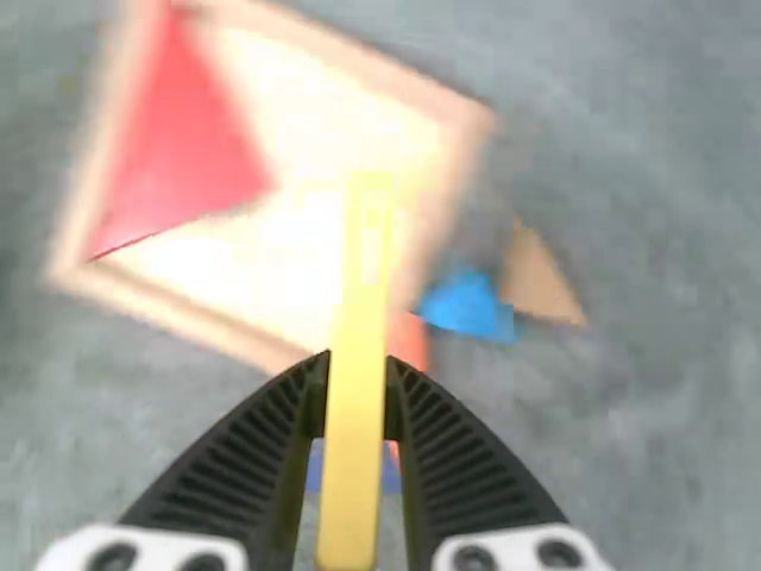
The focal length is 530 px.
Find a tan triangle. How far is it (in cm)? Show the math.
Position in the image: (535, 280)
Edge pixels: (501, 299), (558, 266)
Span in the image = √((558 - 501)² + (299 - 266)²) = 66 px
Actual span ≈ 2.6 cm
Distance from the camera = focal length × actual span / span in the image = 530 × 2.6 / 66 = 20.9 cm
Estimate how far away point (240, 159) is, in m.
0.191
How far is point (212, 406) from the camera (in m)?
0.216
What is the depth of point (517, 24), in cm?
19.5
